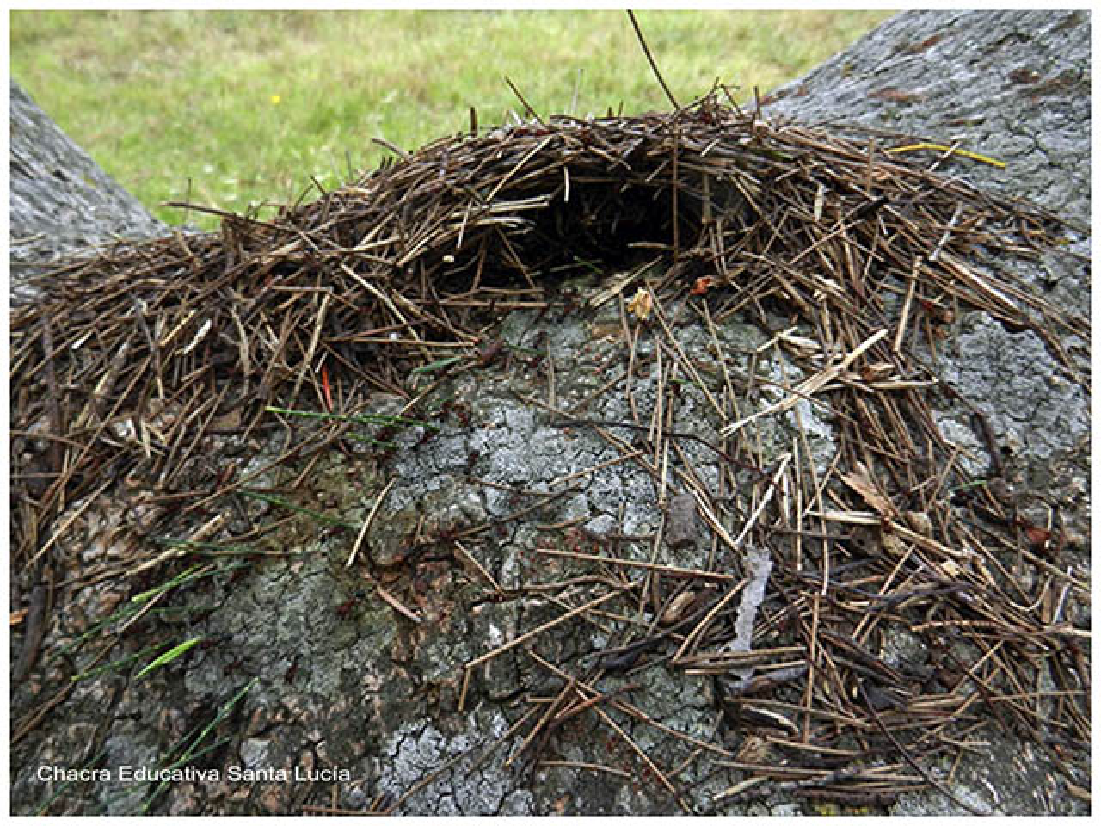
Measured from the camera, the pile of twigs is 0.358m away.
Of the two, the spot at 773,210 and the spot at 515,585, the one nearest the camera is the spot at 515,585.
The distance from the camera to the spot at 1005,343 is 0.338m.
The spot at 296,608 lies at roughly 0.298m from the camera.
